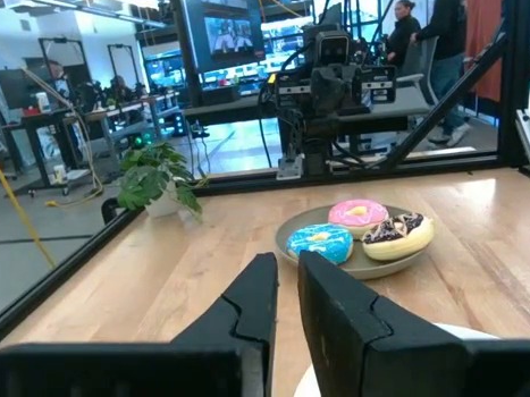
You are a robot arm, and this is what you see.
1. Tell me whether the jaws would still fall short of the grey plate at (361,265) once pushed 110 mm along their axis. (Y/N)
Y
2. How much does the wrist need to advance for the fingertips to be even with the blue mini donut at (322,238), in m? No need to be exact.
0.32 m
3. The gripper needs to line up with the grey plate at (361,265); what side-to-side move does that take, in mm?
Right 122 mm
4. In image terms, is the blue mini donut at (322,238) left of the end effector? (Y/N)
N
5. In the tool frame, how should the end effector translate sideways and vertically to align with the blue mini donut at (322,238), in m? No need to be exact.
Right 0.08 m, down 0.15 m
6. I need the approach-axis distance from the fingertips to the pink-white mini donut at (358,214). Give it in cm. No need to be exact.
36 cm
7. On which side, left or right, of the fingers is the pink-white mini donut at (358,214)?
Right
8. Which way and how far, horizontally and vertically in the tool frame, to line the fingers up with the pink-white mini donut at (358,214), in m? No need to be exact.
Right 0.14 m, down 0.14 m
